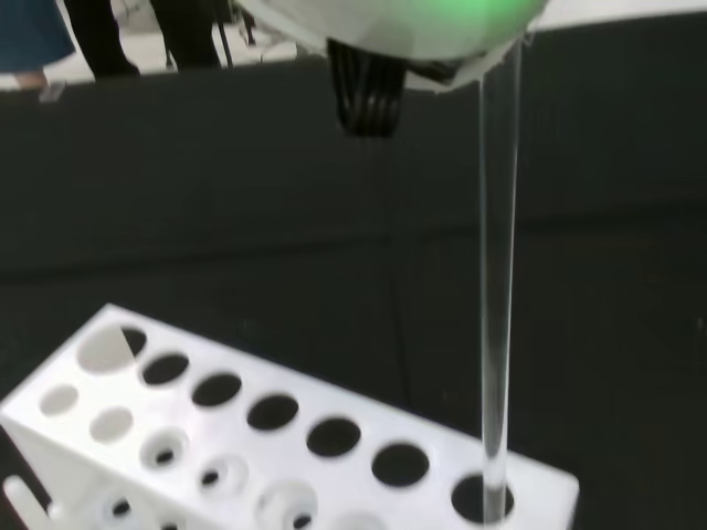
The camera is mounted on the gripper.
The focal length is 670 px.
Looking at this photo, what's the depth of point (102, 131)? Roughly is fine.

67 cm.

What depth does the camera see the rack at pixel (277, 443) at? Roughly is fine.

26 cm.

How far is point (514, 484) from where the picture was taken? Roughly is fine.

24 cm.

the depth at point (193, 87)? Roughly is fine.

73 cm.

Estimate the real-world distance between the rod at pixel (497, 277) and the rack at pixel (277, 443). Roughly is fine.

12 cm.

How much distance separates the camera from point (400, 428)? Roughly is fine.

26 cm.

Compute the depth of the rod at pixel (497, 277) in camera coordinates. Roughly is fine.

19 cm.

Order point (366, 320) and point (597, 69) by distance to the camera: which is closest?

Point (366, 320).

